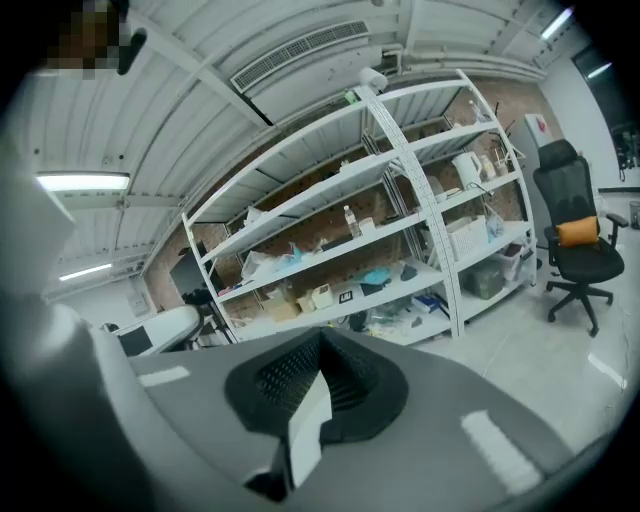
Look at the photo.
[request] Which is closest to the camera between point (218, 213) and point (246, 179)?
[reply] point (246, 179)
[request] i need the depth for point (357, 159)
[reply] 1.347m
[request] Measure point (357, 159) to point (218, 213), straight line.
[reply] 1.557m
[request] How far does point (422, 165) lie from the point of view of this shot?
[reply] 1.228m
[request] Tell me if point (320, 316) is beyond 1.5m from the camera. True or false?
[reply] false
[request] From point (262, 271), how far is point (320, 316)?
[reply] 0.588m
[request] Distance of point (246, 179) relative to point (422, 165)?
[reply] 1.663m
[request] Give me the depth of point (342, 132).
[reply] 1.027m
